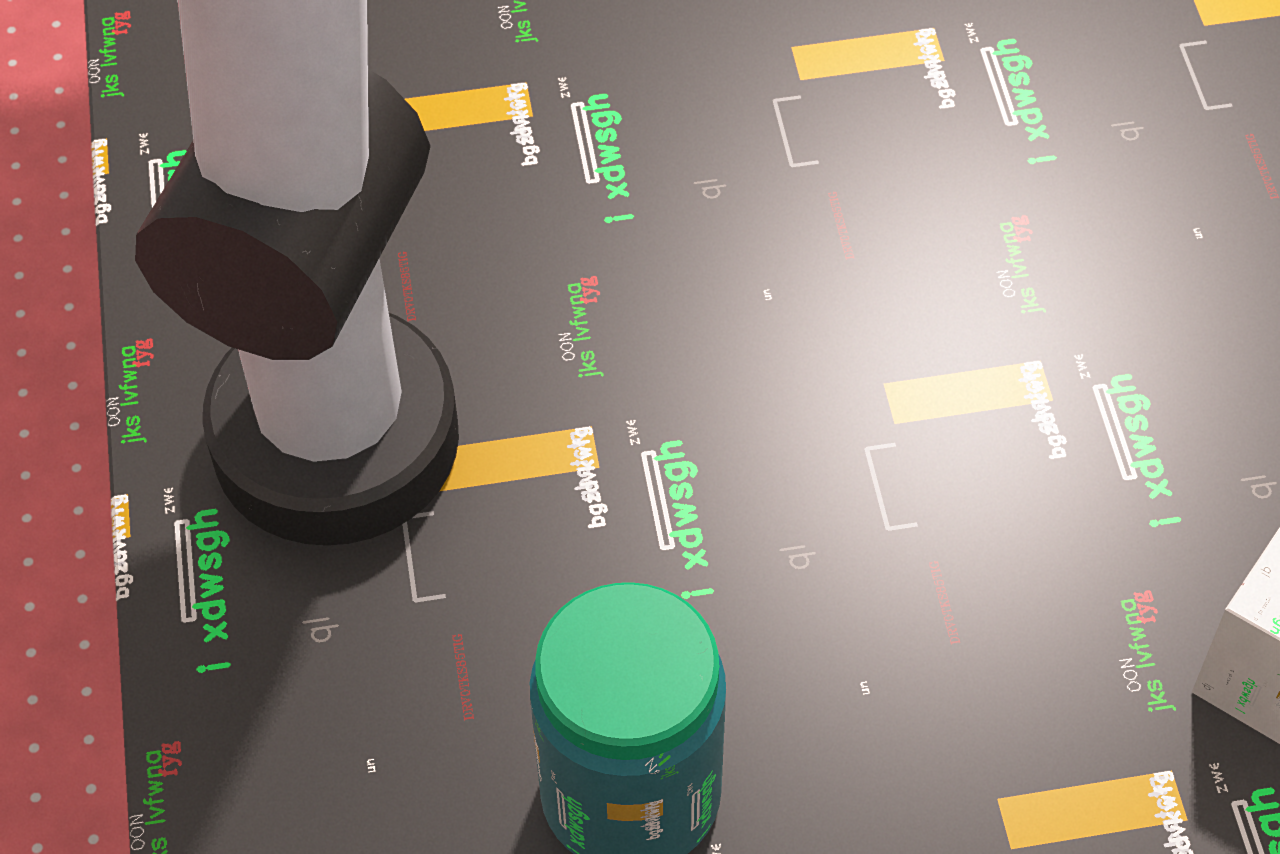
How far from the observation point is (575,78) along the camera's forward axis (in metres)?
1.142

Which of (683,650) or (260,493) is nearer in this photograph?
(683,650)

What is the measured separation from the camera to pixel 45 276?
2196 mm

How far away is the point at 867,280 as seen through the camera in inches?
42.27

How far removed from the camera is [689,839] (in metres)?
0.905

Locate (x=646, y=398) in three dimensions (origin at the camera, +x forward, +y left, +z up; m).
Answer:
(1.039, -0.003, 0.013)

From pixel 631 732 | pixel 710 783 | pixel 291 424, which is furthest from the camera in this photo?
pixel 291 424

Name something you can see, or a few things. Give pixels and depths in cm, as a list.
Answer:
- jar [628, 722]: 82.8 cm

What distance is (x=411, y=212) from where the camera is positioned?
3.601ft

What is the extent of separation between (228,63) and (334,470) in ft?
0.803

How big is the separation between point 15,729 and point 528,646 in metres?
1.086

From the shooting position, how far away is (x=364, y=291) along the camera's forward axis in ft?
2.986

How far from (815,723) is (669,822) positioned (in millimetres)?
97

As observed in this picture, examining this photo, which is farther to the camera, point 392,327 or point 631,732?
point 392,327

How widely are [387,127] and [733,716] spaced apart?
274mm

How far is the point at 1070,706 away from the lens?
3.134 feet

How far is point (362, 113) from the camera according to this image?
0.832 meters

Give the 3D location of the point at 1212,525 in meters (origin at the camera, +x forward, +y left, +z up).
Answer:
(1.001, -0.242, -0.042)
